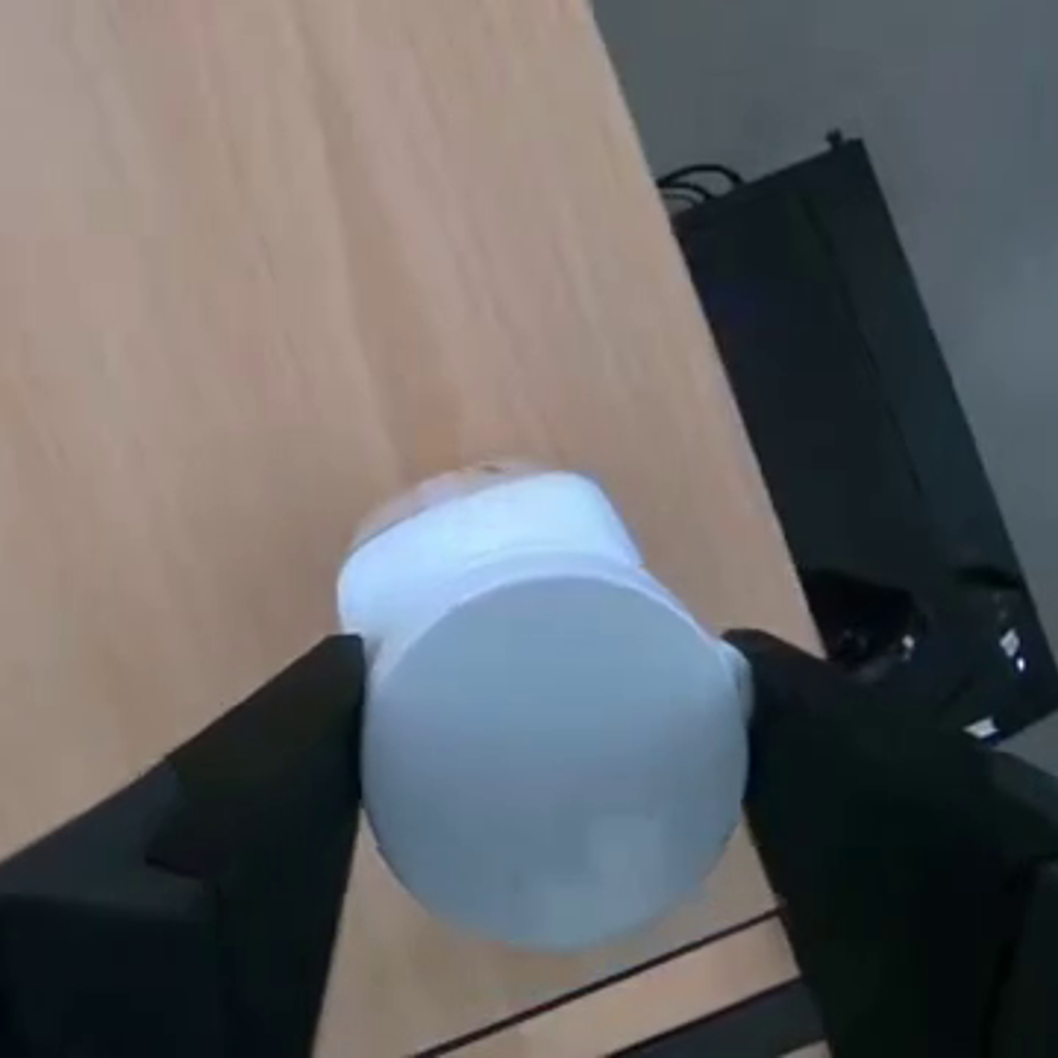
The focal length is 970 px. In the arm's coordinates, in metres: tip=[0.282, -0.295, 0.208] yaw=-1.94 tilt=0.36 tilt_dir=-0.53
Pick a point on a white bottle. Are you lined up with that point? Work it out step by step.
White bottle: at (548, 692)
Spot straight below the gripper: (546, 697)
Offset right in the image ≈ -0.003 m
Offset up in the image ≈ 0.003 m
Image right, in the arm's axes = (cos(yaw), sin(yaw)) = (cos(-1.94), sin(-1.94)) = (-0.361, -0.933)
Image up, in the arm's axes = (-sin(yaw), cos(yaw)) = (0.933, -0.361)
Move = offset right * image right + offset up * image up = -0.003 * (-0.361, -0.933) + 0.003 * (0.933, -0.361) = (0.004, 0.002) m
Target = tip + move = (0.282, -0.295) + (0.004, 0.002) = (0.286, -0.293) m
Length of the move = sqrt(0.004^2 + 0.002^2) = 0.004 m
Lined up (within 0.02 m)? 0.004 < 0.02, so yes
